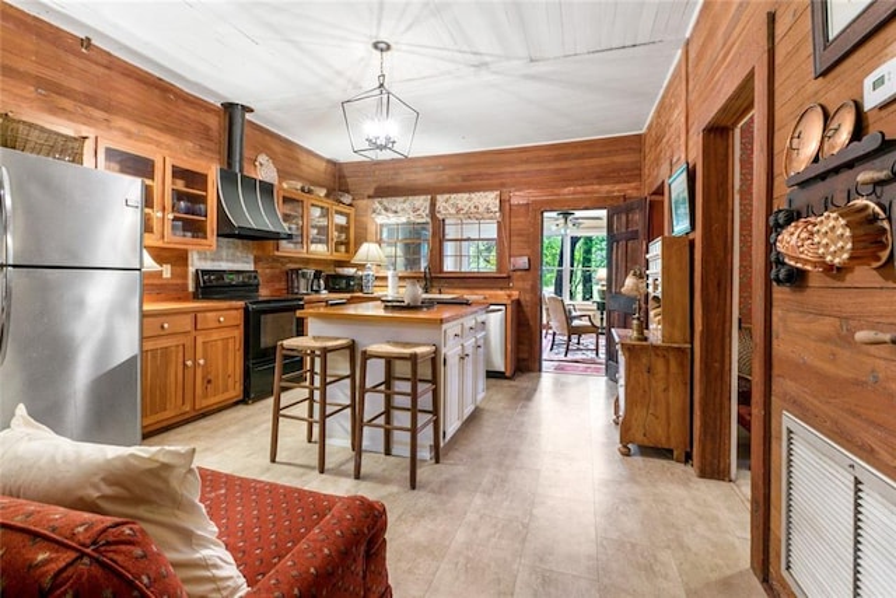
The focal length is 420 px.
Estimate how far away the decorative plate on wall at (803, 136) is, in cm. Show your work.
Edges: (812, 104), (797, 173)
Physical size ≈ 22.7 cm
Size in the image = √((812 − 797)² + (173 − 104)²) = 71 px
Distance from the camera = focal length × physical size ÷ size in the image = 420 × 22.7 ÷ 71 = 134.3 cm
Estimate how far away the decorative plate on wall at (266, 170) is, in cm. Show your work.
Edges: (264, 153), (271, 183)
Physical size ≈ 35.0 cm
Size in the image = √((271 − 264)² + (183 − 153)²) = 31 px
Distance from the camera = focal length × physical size ÷ size in the image = 420 × 35.0 ÷ 31 = 474.2 cm
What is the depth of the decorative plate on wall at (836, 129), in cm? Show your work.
Edges: (849, 99), (832, 155)
Physical size ≈ 16.1 cm
Size in the image = √((849 − 832)² + (155 − 99)²) = 59 px
Distance from the camera = focal length × physical size ÷ size in the image = 420 × 16.1 ÷ 59 = 114.6 cm
